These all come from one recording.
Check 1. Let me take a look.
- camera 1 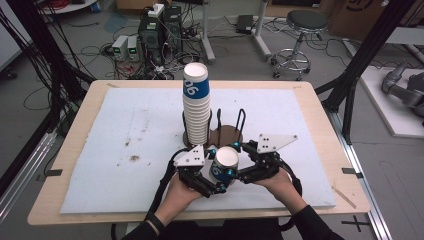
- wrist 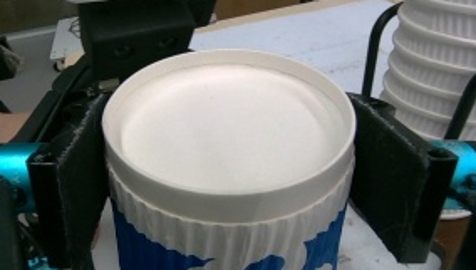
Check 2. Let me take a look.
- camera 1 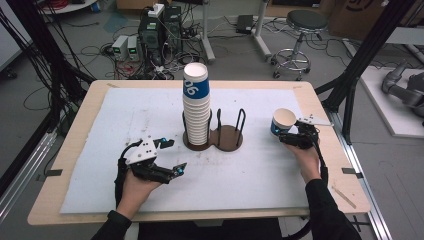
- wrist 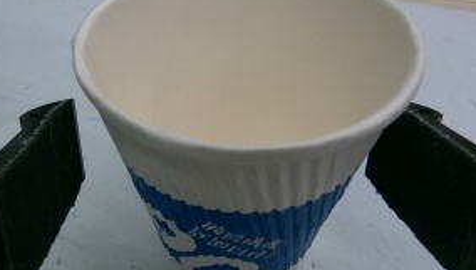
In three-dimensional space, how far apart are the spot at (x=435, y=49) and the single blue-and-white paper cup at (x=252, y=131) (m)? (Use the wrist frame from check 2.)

The Euclidean distance from the spot at (x=435, y=49) to the single blue-and-white paper cup at (x=252, y=131) measures 0.174 m.

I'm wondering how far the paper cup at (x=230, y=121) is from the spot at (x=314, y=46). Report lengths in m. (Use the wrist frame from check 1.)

The distance of the spot at (x=314, y=46) from the paper cup at (x=230, y=121) is about 0.437 m.

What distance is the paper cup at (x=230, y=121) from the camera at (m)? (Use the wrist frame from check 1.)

The paper cup at (x=230, y=121) lies at roughly 0.095 m from the camera.

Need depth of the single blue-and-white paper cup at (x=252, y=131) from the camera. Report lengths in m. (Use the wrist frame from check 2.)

In camera coordinates, the single blue-and-white paper cup at (x=252, y=131) has a depth of 0.127 m.

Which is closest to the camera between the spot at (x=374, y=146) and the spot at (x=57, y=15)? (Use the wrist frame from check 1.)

Weighing the spot at (x=374, y=146) against the spot at (x=57, y=15) for camera distance, the nearer is the spot at (x=374, y=146).

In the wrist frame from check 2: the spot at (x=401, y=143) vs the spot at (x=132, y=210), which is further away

Between the spot at (x=132, y=210) and the spot at (x=401, y=143), the one that lies farther from the camera is the spot at (x=132, y=210).

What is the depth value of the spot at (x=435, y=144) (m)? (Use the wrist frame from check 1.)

Judging by eye, the spot at (x=435, y=144) is 0.086 m from the camera.

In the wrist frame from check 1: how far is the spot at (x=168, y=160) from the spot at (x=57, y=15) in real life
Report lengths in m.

Taking depth into account, the spot at (x=57, y=15) and the spot at (x=168, y=160) are 2.643 m apart.

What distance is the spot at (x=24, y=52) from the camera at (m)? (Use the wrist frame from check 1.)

The spot at (x=24, y=52) is at a depth of 2.063 m.

